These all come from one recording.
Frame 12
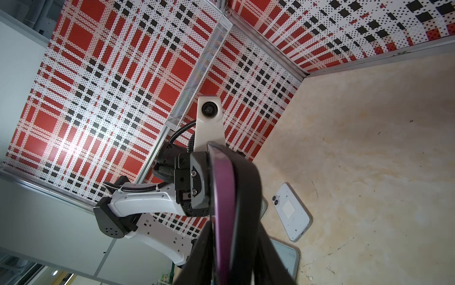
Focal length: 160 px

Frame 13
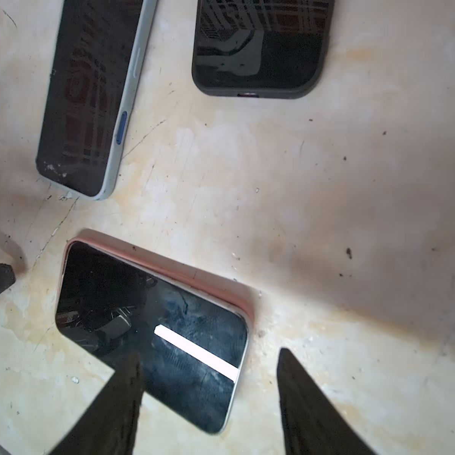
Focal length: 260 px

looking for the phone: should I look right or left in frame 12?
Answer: right
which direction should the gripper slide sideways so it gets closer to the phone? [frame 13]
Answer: left
